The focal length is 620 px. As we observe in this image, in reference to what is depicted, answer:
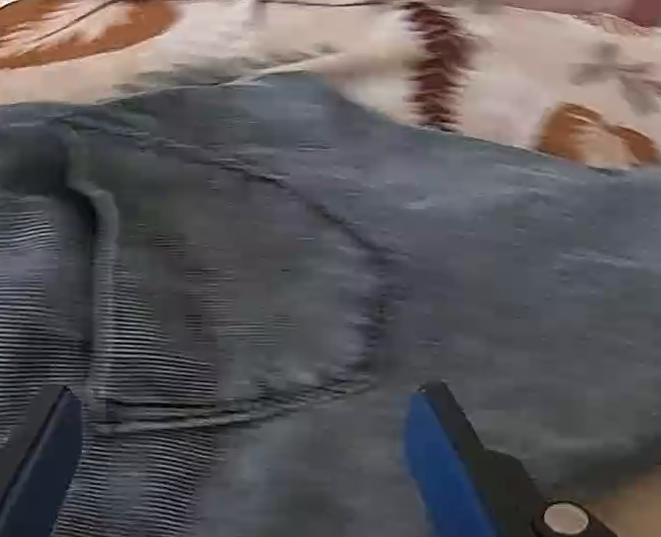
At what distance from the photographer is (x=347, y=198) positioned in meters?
0.252

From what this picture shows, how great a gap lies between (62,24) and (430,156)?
24.3cm

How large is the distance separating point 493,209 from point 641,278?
0.302ft

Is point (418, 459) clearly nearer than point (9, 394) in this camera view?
Yes

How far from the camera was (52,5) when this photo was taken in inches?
13.82

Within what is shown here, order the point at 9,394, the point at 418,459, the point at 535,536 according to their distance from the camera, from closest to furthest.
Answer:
1. the point at 535,536
2. the point at 418,459
3. the point at 9,394

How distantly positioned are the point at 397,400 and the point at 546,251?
0.116m

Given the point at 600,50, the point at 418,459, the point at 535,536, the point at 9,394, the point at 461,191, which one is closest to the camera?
the point at 535,536

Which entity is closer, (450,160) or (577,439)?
(577,439)

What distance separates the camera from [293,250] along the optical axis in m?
0.225

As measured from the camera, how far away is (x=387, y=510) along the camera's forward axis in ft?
0.561

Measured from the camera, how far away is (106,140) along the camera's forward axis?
0.202 metres

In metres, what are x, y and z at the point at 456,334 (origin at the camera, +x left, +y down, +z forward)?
(-0.049, 0.026, 0.233)

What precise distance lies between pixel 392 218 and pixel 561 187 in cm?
10.6

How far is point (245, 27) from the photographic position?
15.04 inches

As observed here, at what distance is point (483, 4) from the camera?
542 mm

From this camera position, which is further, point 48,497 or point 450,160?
point 450,160

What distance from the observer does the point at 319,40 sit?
0.394 meters

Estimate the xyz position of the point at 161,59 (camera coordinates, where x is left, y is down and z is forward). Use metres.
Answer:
(0.097, -0.122, 0.334)

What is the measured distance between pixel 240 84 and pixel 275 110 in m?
0.022

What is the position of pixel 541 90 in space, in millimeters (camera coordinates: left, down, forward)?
(-160, -128, 424)

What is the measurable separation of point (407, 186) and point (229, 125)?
8.3 centimetres

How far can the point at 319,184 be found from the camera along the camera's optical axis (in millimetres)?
251
